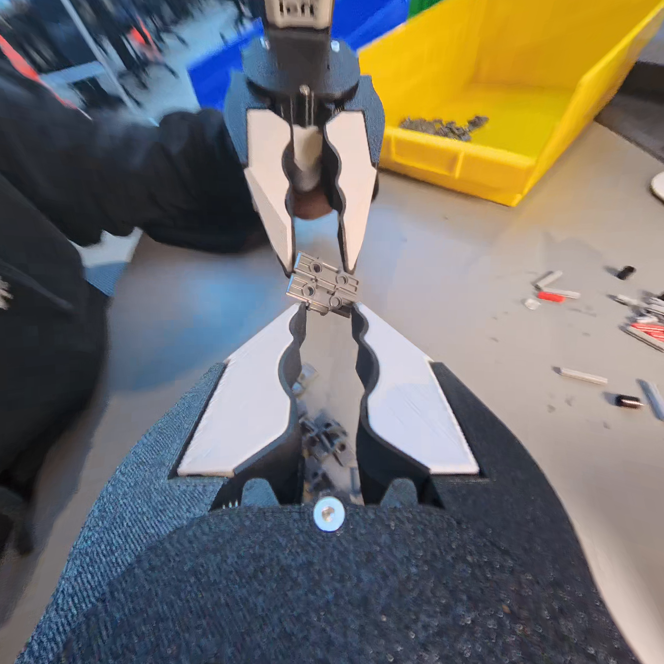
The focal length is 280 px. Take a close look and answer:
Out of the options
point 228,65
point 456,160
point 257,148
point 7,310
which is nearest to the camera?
point 257,148

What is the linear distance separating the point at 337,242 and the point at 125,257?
269 mm

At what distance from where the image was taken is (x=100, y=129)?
0.284m

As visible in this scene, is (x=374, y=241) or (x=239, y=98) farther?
(x=374, y=241)

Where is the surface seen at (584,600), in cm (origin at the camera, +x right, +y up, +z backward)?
(4.0, -4.3, -4.5)

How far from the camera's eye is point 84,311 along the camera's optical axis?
0.267 metres

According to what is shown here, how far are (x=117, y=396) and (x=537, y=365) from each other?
1.056 feet

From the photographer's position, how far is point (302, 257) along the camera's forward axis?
14.7 centimetres

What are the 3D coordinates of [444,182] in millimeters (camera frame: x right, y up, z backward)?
(120, 159, -299)

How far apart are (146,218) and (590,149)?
1.661 feet

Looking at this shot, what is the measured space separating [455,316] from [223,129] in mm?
261

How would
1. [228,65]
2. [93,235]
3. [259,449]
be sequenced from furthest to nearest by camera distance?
[228,65] > [93,235] > [259,449]

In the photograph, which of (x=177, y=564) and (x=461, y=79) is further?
(x=461, y=79)

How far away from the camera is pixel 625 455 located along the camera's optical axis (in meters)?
0.154

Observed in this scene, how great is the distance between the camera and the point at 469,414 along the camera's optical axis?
7.6cm

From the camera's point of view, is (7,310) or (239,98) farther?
(7,310)

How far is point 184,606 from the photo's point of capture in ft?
0.134

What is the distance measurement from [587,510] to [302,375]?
0.180 metres

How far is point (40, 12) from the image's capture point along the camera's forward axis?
201.8 cm

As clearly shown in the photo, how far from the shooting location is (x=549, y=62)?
0.370 meters

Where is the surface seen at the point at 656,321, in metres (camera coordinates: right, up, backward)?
(0.220, 0.007, -0.190)

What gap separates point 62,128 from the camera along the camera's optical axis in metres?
0.271

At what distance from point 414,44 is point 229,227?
12.07 inches
